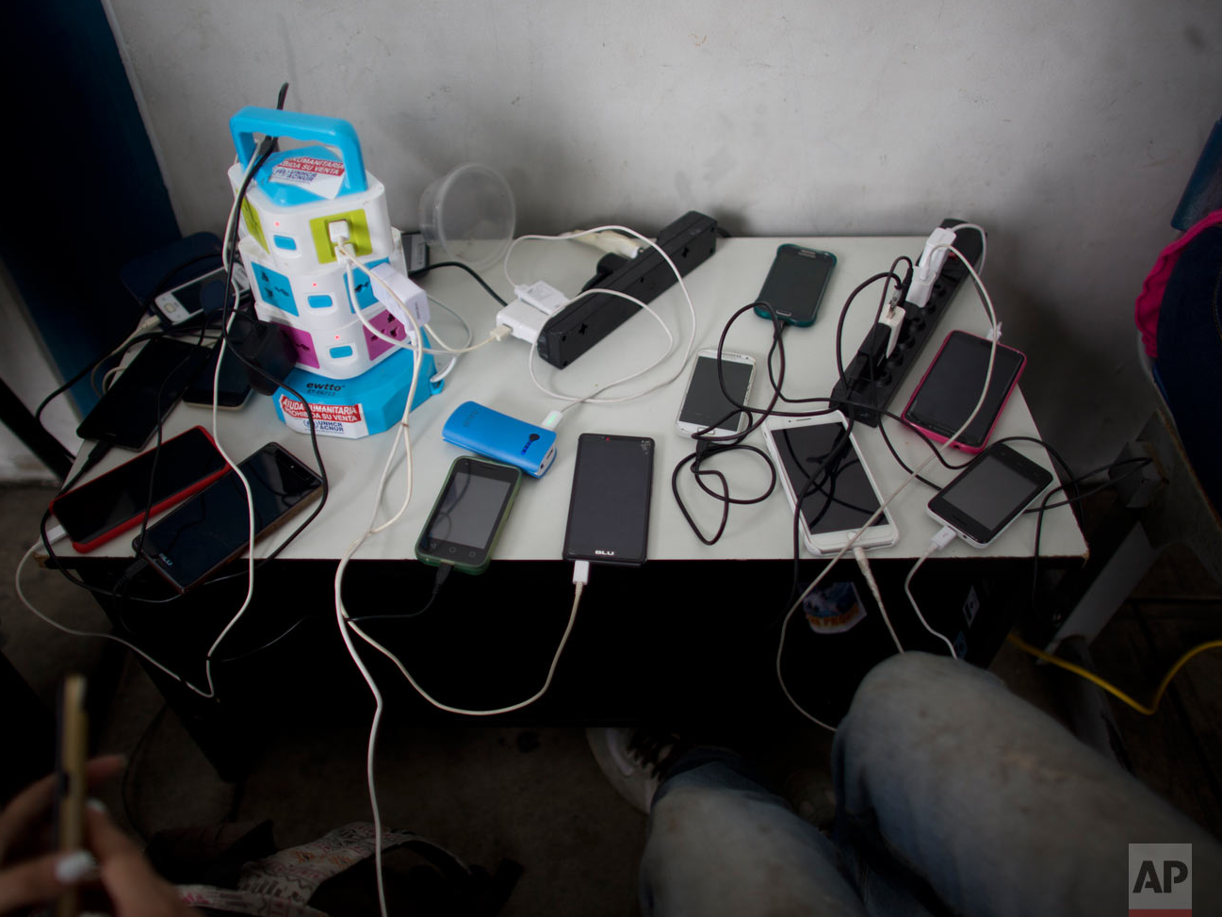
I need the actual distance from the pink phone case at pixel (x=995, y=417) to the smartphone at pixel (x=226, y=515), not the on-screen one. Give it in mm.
I'd say 672 mm.
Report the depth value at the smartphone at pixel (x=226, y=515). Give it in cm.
Looks like 71.3 cm.
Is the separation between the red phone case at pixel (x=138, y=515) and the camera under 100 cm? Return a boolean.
true
